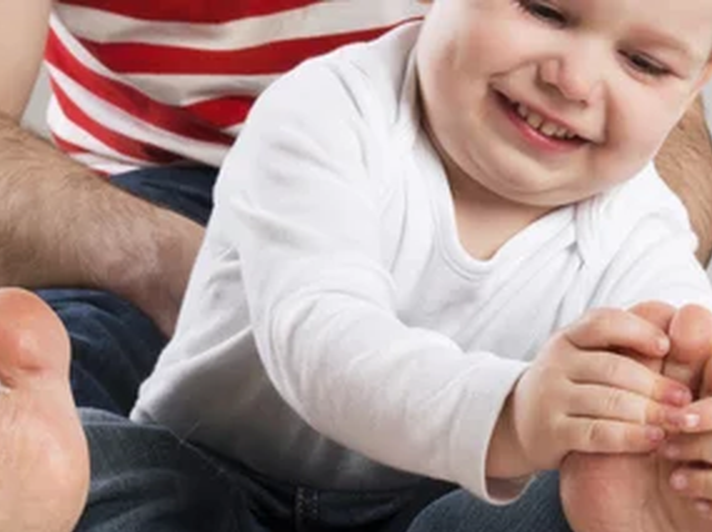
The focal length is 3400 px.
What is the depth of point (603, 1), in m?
1.744
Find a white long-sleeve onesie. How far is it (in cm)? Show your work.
Position in the image: (383, 290)
Opposite edges: (143, 385), (688, 221)
Apparent size = √((688 - 143)² + (385 - 221)²) = 569 px
Real size ≈ 30.7 cm
Distance from the camera = focal length × real size / apparent size = 3400 × 30.7 / 569 = 183.4 cm
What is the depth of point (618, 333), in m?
1.621
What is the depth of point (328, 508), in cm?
190.2
